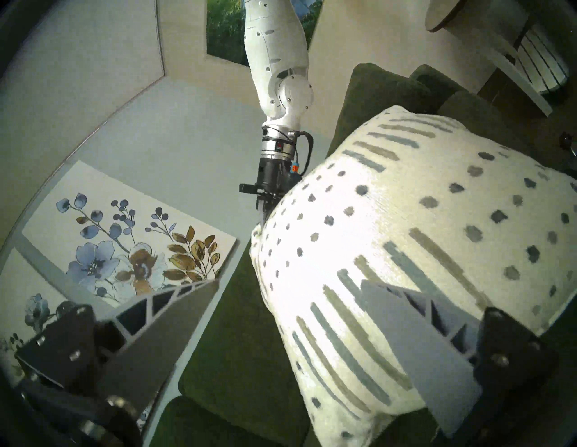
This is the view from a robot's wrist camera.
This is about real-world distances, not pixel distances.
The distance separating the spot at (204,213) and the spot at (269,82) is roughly 1043 mm.
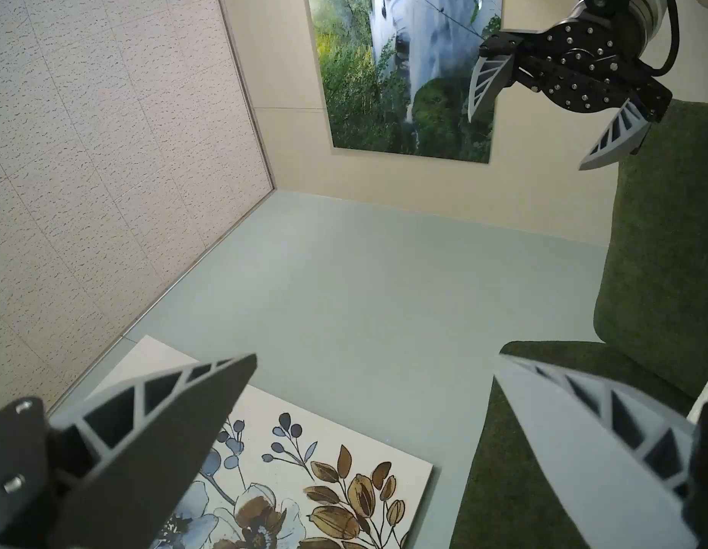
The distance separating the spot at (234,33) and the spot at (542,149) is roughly 1586 mm.
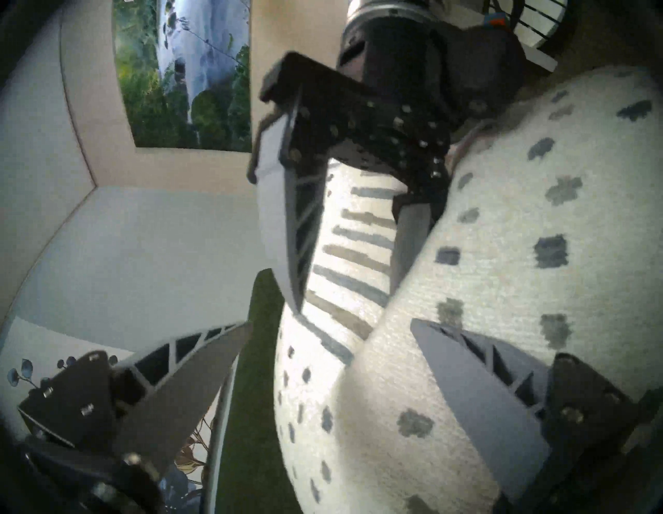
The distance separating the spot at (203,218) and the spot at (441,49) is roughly 1707 mm.
